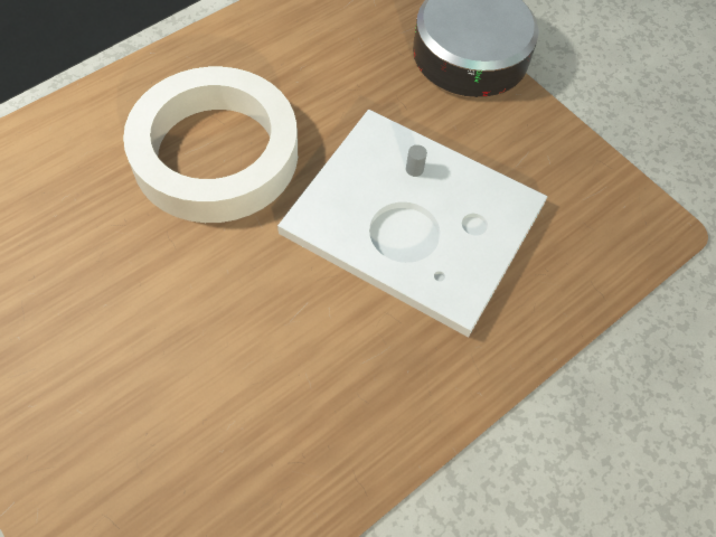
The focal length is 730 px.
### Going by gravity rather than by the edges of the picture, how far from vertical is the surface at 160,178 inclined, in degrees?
90

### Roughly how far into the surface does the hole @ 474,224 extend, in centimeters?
0.4

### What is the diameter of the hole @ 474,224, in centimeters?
1.6

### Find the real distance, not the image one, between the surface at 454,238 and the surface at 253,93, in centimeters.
16.3

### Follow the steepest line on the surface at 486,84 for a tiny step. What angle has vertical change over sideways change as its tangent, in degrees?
90

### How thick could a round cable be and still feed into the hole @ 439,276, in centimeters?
0.7

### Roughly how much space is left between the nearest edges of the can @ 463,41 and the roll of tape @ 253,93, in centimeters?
10.3

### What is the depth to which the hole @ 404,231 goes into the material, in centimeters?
0.7

